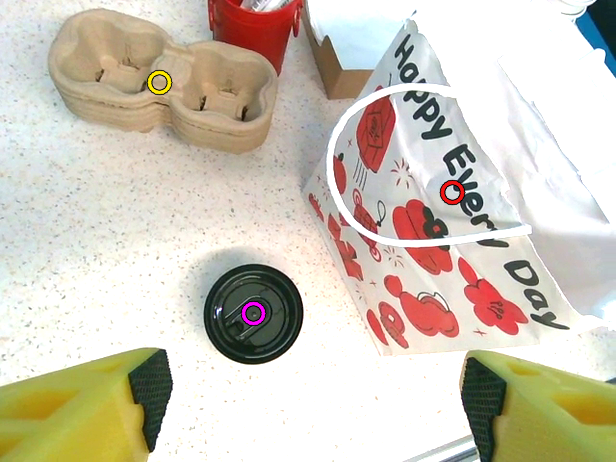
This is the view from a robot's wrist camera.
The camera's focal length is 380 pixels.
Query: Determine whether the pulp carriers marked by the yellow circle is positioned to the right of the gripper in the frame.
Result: no
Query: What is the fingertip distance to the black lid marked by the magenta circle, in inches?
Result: Close to 10.6 inches.
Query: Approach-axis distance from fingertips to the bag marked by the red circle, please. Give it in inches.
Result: 5.4 inches forward.
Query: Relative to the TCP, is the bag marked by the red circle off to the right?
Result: yes
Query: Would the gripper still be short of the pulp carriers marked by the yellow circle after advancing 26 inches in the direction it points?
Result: no
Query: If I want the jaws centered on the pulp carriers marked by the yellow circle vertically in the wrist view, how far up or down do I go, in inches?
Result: A correction of 1.4 inches up.
